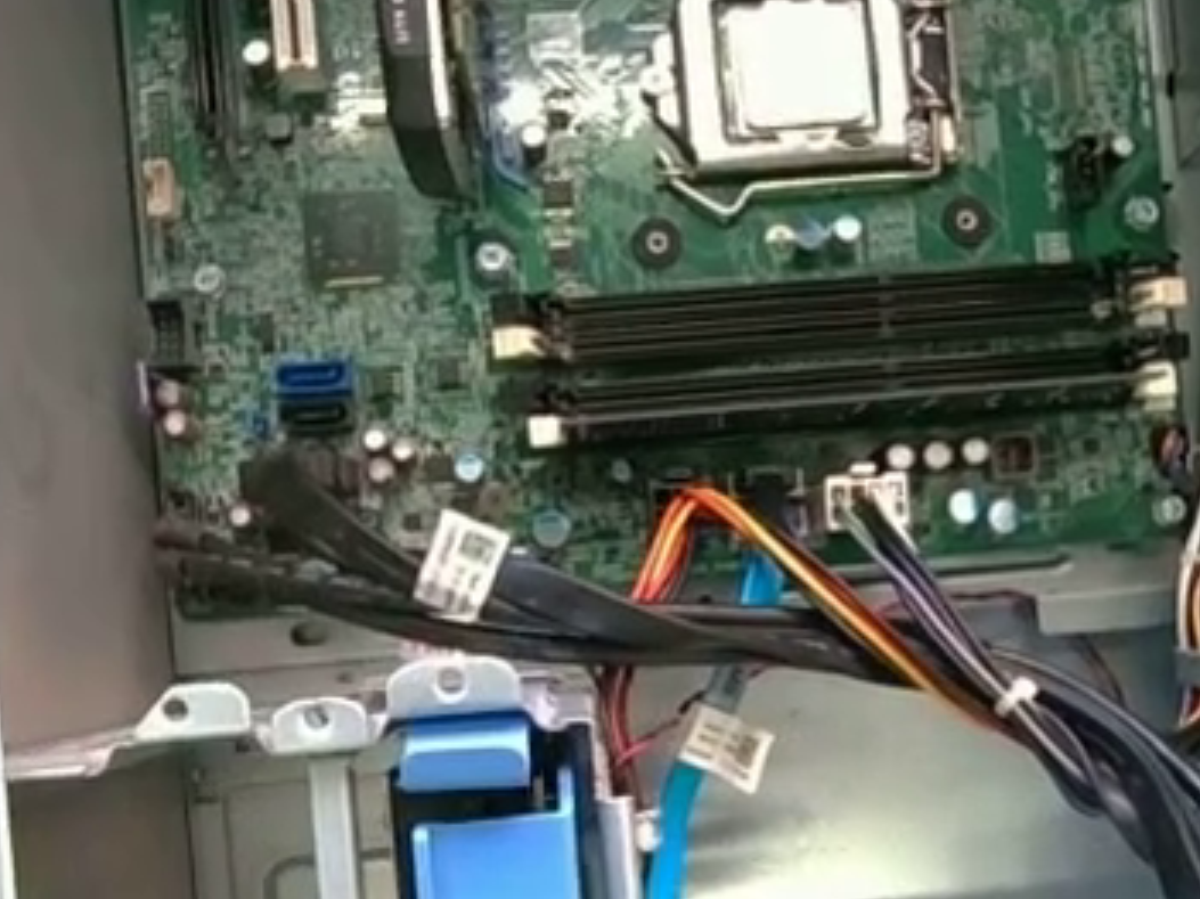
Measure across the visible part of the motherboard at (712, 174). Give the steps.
Physical span ~ 24.3 cm
Edges: (139, 187), (1161, 165)
Span in pixels = sqrt((1161 - 139)**2 + (187 - 165)**2) = 1022 px
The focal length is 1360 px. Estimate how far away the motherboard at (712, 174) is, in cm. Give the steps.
Distance from the camera = focal length * physical span / span in pixels = 1360 * 24.3 / 1022 = 32.3 cm
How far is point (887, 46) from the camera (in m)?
0.320
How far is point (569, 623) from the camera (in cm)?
25.4
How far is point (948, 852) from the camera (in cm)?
34.3
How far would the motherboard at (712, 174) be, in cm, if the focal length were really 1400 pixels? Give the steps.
Distance from the camera = focal length * physical span / span in pixels = 1400 * 24.3 / 1022 = 33.3 cm
